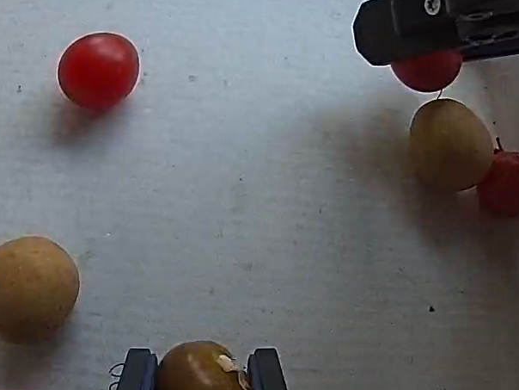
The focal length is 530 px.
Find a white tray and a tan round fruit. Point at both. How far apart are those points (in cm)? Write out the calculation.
White tray: at (248, 205), depth ≈ 14.7 cm
Tan round fruit: at (28, 287), depth ≈ 11.4 cm
Offset in the image plane ≈ 5.5 cm
Depth offset = 14.7 − 11.4 = 3.3 cm
Distance = √(offset in the image plane² + depth offset²) = √(5.5² + 3.3²) = 6.4 cm
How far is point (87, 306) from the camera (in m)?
0.135
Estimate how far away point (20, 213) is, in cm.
14.2
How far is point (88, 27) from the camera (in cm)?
16.4
